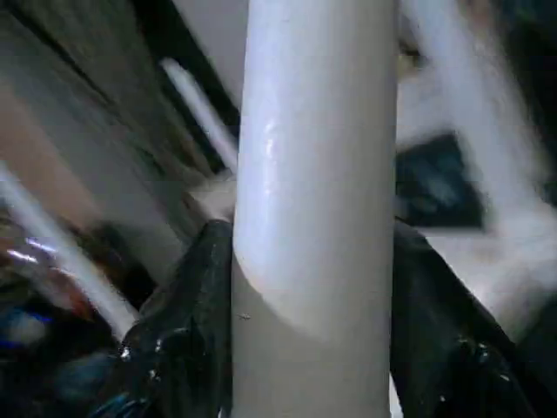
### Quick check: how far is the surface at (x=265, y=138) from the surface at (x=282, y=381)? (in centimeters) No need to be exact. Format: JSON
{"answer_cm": 6}

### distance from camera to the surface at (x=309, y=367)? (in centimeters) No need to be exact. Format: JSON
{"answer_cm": 8}

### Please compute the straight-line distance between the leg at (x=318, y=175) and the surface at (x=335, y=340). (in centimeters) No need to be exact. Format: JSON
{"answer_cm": 4}

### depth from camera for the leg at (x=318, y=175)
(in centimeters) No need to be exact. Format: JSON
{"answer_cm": 8}

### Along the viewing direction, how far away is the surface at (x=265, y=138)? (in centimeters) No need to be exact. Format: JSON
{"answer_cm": 8}

